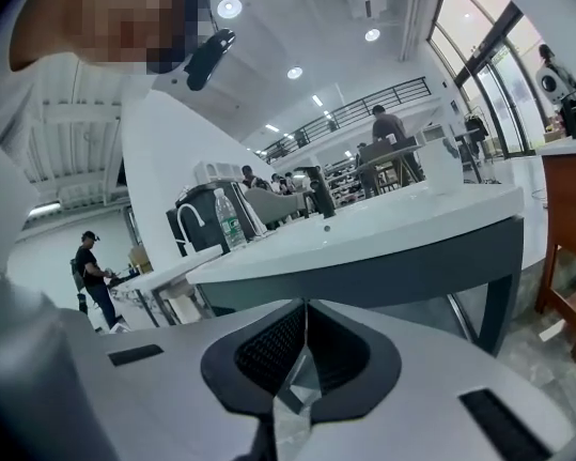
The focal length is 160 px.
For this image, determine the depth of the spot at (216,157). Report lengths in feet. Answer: 9.8
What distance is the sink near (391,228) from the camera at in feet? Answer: 0.5
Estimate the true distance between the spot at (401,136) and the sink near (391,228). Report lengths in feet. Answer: 7.8
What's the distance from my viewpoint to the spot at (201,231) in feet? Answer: 4.5
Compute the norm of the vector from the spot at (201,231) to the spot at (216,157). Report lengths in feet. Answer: 7.5
